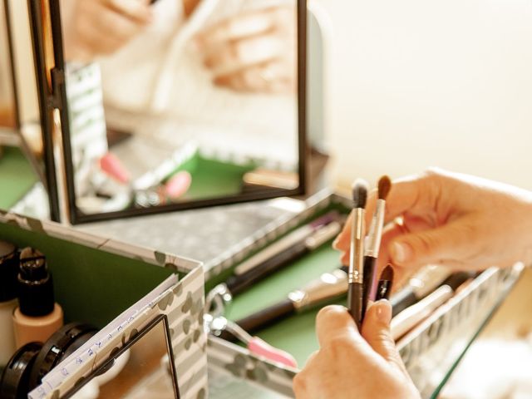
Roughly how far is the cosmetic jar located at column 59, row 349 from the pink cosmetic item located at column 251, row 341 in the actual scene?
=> approx. 0.211 meters
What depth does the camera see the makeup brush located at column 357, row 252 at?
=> approx. 0.782 meters
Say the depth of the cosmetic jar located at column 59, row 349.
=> approx. 0.742 meters
